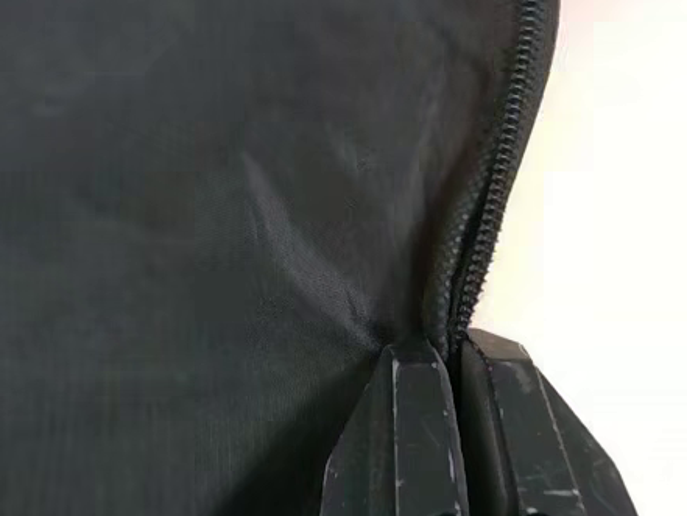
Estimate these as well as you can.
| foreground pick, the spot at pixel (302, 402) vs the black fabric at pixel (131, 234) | the spot at pixel (302, 402) |
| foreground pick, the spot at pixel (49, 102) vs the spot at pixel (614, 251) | the spot at pixel (614, 251) |
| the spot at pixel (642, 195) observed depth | 115 mm |
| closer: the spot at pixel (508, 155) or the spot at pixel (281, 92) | the spot at pixel (508, 155) |
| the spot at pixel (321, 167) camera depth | 117 mm |
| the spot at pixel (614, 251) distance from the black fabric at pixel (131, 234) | 90 mm |
